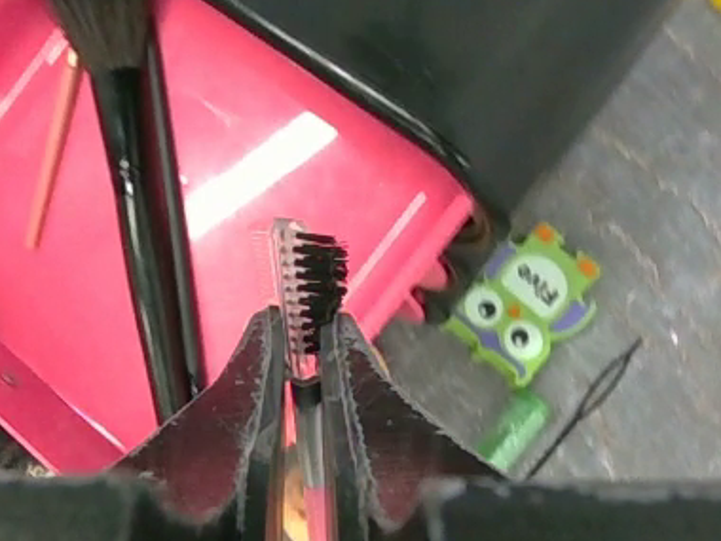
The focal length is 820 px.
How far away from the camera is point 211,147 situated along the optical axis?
11.09 inches

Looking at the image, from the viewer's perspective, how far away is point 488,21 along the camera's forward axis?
0.771 ft

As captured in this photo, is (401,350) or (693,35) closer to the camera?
(401,350)

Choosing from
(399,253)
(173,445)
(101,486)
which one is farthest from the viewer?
(399,253)

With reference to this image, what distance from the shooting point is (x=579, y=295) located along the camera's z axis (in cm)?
38.7

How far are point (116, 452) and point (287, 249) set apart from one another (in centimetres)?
16.3

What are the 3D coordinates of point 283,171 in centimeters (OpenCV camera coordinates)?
(-2.7, -3.4, 27.8)

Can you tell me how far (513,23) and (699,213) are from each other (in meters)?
0.226

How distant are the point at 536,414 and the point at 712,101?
198 millimetres

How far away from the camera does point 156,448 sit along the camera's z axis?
0.085m

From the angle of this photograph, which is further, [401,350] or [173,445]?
[401,350]

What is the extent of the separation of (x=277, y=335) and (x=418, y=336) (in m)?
0.270

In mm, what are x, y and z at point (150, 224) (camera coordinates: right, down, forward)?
(-71, -15, 272)

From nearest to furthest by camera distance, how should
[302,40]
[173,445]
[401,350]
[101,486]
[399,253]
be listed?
[101,486] < [173,445] < [302,40] < [399,253] < [401,350]

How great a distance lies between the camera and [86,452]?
0.259 metres

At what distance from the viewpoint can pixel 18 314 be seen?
28.5 cm

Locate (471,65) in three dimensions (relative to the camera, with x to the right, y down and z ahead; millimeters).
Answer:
(31, -58, 231)

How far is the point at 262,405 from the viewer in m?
0.099

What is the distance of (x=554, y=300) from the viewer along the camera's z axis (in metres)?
0.385

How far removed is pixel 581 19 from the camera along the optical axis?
24.1cm

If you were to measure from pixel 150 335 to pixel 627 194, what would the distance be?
10.26 inches

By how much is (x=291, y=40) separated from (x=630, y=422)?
0.836 ft

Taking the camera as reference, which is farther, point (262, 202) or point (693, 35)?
point (693, 35)
